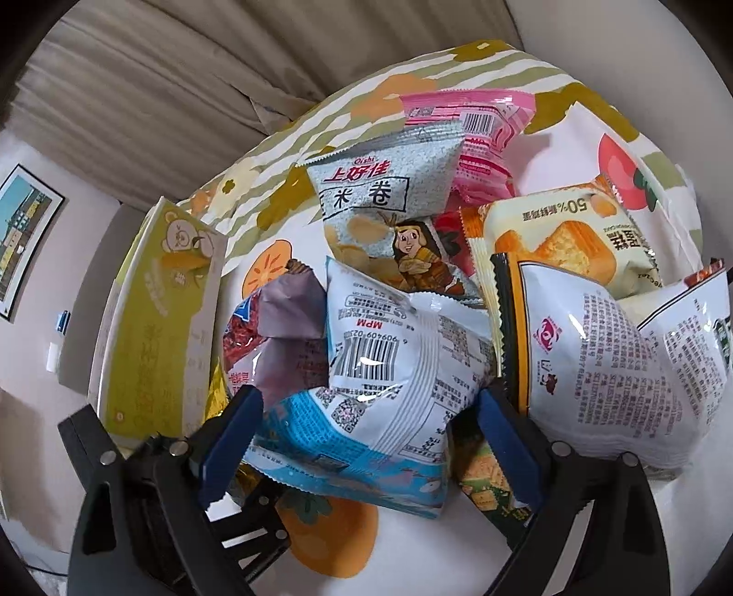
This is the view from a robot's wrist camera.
the spot at pixel (491, 107)-the spot at pixel (333, 339) closer to camera:
The spot at pixel (333, 339).
camera range to the spot at pixel (264, 202):
81 cm.
depth reading for the spot at pixel (353, 216):
15 cm.
farther one between the spot at pixel (132, 328) and the spot at pixel (352, 260):
The spot at pixel (132, 328).
the spot at pixel (504, 447) observed depth:
8 cm.
